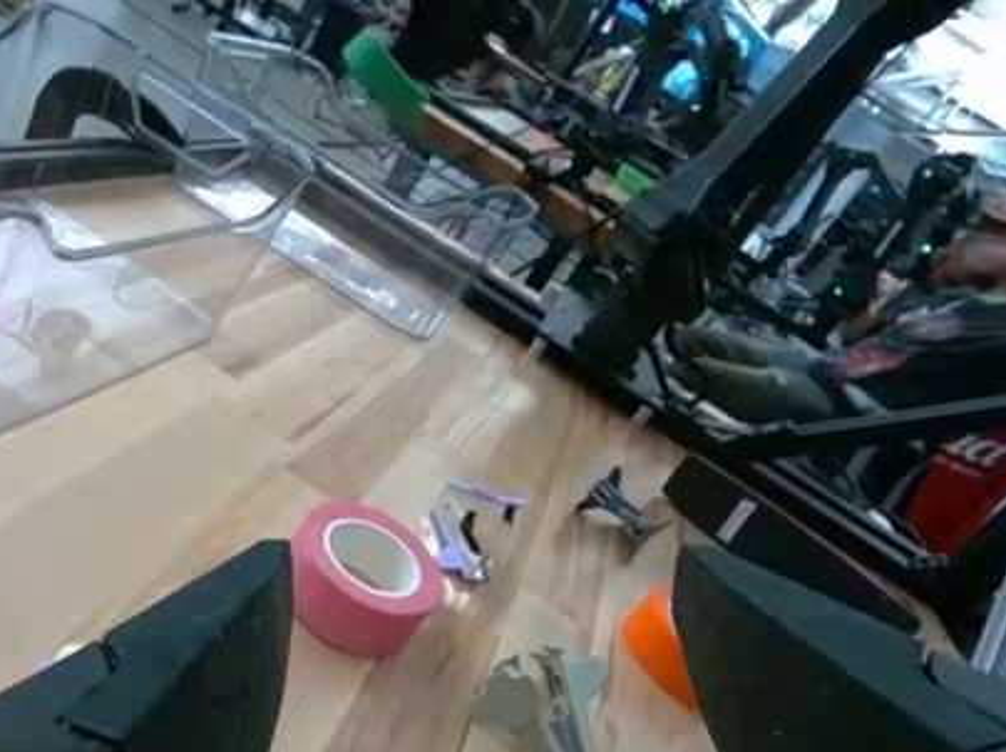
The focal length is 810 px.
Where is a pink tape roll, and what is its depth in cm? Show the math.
Location: (368, 581)
Endpoints: (298, 530), (417, 629)
Span in the image = √((417 - 298)² + (629 - 530)²) = 155 px
Real span ≈ 6.0 cm
Depth = focal length · real span / span in the image = 810 · 6.0 / 155 = 31.4 cm
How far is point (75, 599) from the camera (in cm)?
26.8
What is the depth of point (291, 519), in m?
0.358
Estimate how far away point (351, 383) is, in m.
0.491
